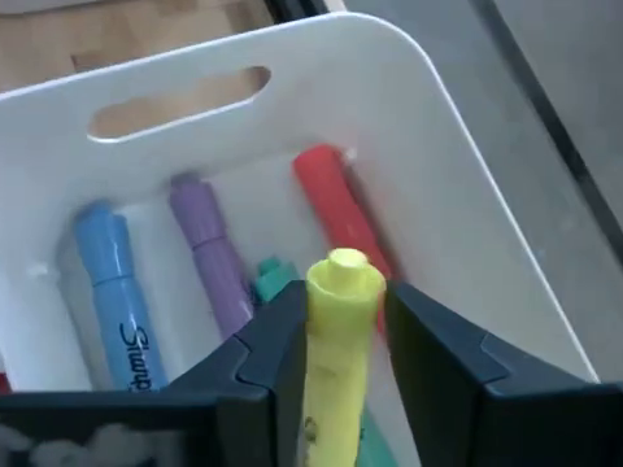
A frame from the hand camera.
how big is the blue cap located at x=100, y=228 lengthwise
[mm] 28 mm.
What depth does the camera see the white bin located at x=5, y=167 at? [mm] 107 mm.
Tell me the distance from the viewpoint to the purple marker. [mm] 163 mm.
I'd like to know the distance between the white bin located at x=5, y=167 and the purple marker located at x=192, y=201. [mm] 65 mm.
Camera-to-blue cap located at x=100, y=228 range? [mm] 148 mm.
